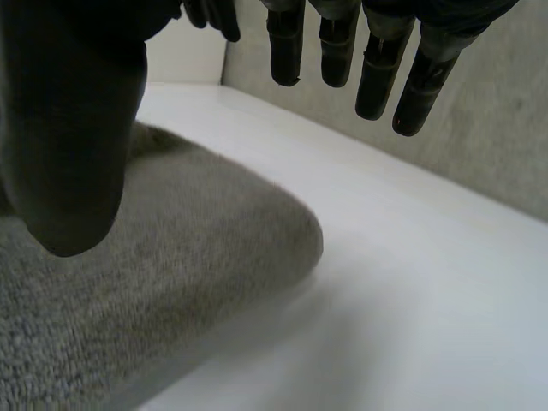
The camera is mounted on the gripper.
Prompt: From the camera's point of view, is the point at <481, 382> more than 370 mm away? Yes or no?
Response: No.

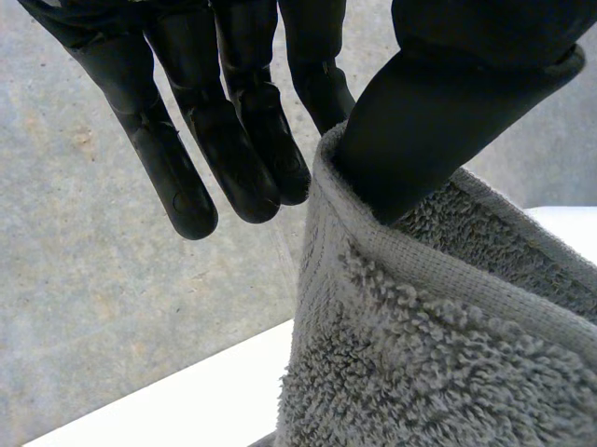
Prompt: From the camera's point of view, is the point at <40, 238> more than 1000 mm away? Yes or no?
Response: No.

